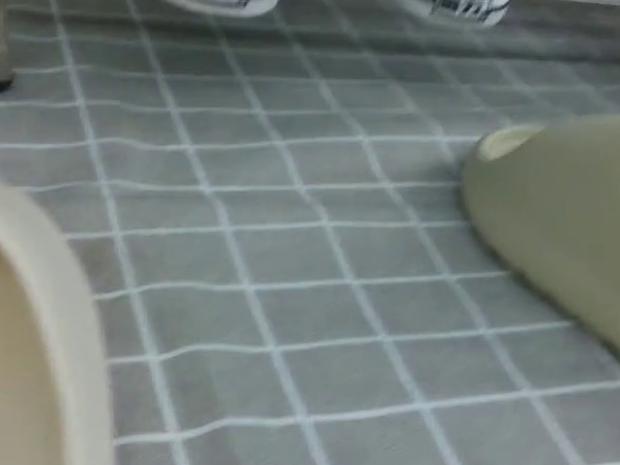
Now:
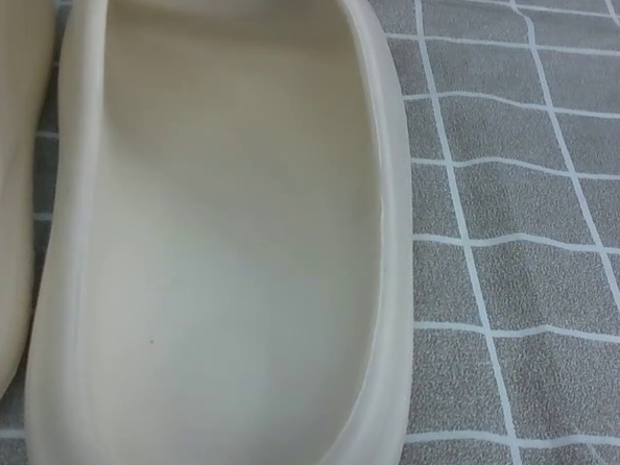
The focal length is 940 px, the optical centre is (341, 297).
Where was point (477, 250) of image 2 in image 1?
[186, 442]
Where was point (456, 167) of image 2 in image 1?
[160, 360]
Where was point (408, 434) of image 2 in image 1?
out of view
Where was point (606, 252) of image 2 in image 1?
[310, 421]
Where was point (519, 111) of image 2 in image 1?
[217, 293]
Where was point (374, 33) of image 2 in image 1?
[42, 255]
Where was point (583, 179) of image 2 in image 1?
[284, 352]
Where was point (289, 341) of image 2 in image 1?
out of view
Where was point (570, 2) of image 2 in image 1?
[259, 179]
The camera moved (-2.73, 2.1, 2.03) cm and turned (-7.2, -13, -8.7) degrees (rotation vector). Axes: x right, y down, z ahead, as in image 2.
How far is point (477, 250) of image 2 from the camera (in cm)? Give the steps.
In image 1: (186, 442)
Lens distortion: small
Without the rotation = (186, 442) rotated by (7.2, 13, 8.7) degrees = (390, 313)
Shift in x = 390 − 477 = -87 px
Pixels from centre = 390 − 341 = 49 px
Depth = (focal length × move right − pixels from centre × move ahead) / shift = (940 × (-2.73) − 49 × 2.03) / (-87) = (-2566.2 − 99.47) / (-87) = -2665.67 / (-87) = 30.6 cm
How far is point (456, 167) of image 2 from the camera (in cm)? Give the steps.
In image 1: (160, 360)
Lens distortion: small
Without the rotation = (160, 360) rotated by (7.2, 13, 8.7) degrees = (377, 230)
Shift in x = 377 − 456 = -79 px
Pixels from centre = 377 − 341 = 36 px
Depth = (focal length × move right − pixels from centre × move ahead) / shift = (940 × (-2.73) − 36 × 2.03) / (-79) = (-2566.2 − 73.08) / (-79) = -2639.28 / (-79) = 33.4 cm
